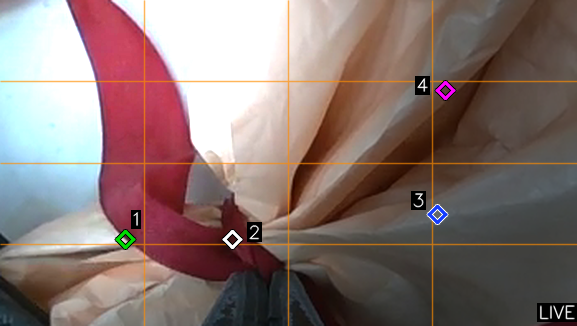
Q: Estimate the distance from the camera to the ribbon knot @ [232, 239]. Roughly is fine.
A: Somewhere near 15 cm.
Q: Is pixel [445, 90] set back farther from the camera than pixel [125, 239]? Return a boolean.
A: False
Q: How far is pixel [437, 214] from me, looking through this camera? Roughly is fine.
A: It's about 13 cm away.
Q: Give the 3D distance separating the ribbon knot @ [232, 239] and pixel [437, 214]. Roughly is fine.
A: approx 4 cm
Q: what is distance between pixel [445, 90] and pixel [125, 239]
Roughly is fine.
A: About 8 cm, straight-line.
